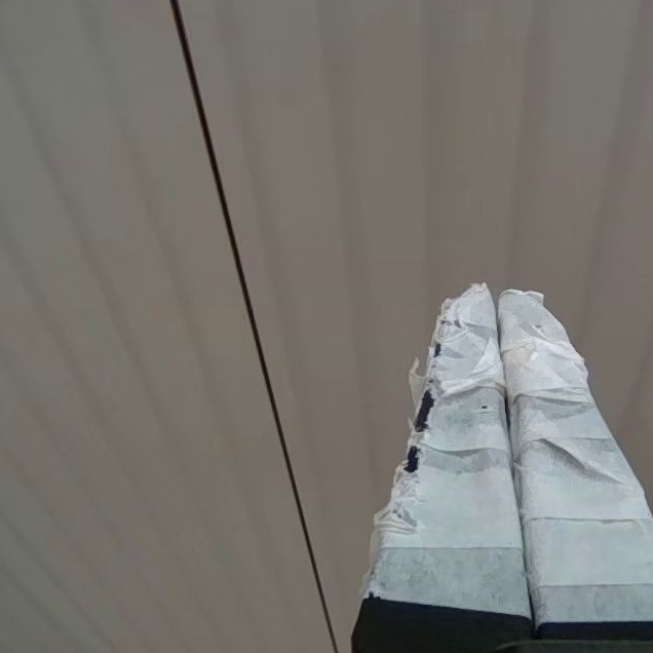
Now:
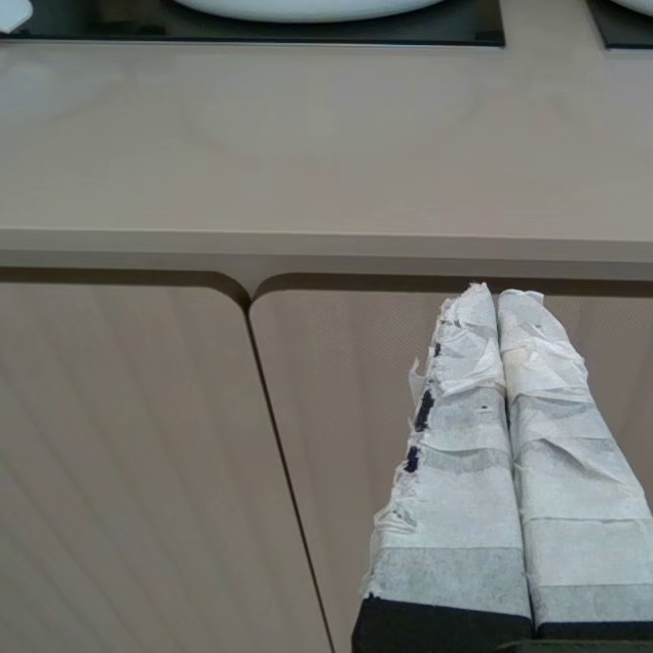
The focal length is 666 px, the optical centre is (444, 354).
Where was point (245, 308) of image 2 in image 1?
out of view
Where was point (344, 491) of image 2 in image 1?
[314, 286]
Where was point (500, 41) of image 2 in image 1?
out of view
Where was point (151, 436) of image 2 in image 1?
[43, 186]
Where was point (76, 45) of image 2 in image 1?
out of view
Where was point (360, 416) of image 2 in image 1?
[334, 138]
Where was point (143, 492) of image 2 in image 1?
[44, 293]
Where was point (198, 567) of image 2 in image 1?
[131, 424]
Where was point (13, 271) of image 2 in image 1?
out of view
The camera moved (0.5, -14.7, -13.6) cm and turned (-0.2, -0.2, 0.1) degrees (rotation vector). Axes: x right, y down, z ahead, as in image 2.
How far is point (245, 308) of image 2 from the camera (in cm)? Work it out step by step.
Match in image 1: out of view, so can't triangulate
Depth by eye ≈ 39.2 cm
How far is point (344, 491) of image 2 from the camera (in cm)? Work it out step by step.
Match in image 1: (314, 286)
Lens distortion: small
Corrected for the turn = (314, 286) rotated by (0.2, 0.2, -0.1) degrees = (316, 284)
Parallax in y = 284 - 491 = -207 px
Pixels from centre = 284 - 354 = -70 px
Depth = (focal length · move down - pixels from centre · move ahead) / parallax = (666 · (-14.7) - (-70) · (-13.6)) / (-207) = (-9790.2 - 952) / (-207) = -10742.2 / (-207) = 51.9 cm
